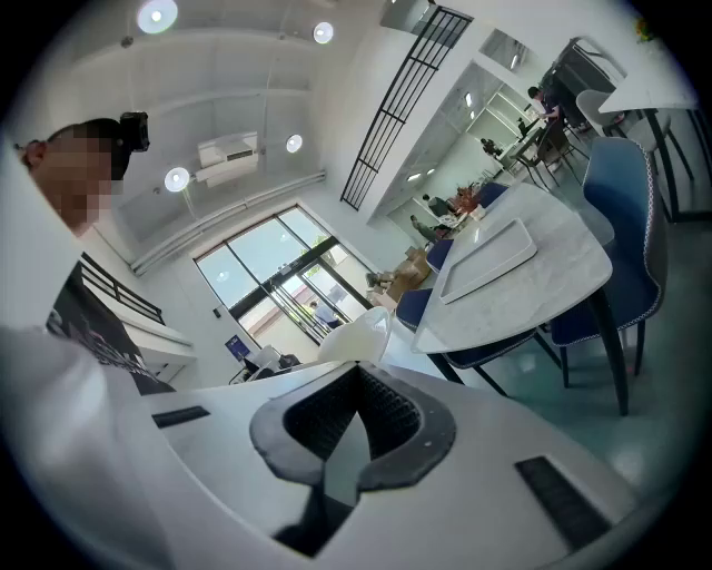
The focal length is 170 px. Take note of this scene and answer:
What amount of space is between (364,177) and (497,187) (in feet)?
14.242

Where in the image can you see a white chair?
[359, 334]

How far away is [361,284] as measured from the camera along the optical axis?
4.653 meters

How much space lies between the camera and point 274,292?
3.684m

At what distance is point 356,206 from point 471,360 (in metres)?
5.606

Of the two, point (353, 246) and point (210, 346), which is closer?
point (210, 346)

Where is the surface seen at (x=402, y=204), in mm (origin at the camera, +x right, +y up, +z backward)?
(1712, 2971, -6136)

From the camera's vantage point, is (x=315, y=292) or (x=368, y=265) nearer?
(x=315, y=292)

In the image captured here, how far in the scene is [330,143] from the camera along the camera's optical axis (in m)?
4.184

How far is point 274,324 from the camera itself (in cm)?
340.5

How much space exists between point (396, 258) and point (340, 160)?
3529mm

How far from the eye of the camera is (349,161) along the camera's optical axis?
4.390 metres

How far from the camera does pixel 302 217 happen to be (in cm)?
493.0

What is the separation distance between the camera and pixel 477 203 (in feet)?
2.948

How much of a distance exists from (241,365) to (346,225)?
4.549m

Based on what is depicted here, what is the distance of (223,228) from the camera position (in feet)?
11.369

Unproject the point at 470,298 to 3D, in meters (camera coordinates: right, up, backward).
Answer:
(0.365, -0.062, -0.488)
